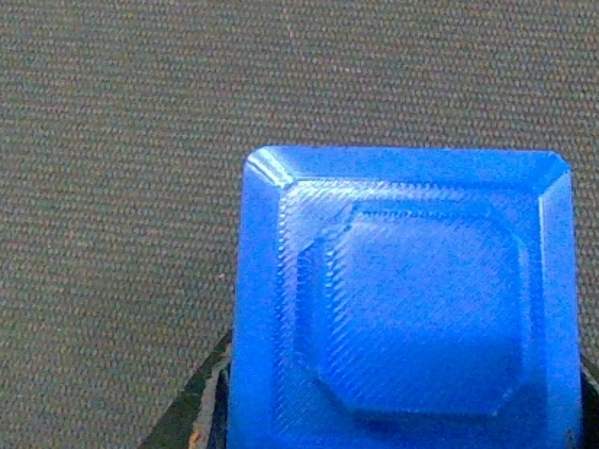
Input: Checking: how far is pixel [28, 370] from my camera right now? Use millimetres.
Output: 151
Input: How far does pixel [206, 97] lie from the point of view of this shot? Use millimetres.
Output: 163
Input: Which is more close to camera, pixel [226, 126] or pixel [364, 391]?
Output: pixel [364, 391]
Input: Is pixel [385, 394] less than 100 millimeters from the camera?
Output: Yep
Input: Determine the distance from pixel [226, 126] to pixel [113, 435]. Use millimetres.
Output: 84
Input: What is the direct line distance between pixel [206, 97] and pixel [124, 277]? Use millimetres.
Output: 53
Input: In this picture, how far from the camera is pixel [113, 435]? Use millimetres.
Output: 146
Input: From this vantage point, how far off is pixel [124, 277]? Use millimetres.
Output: 154
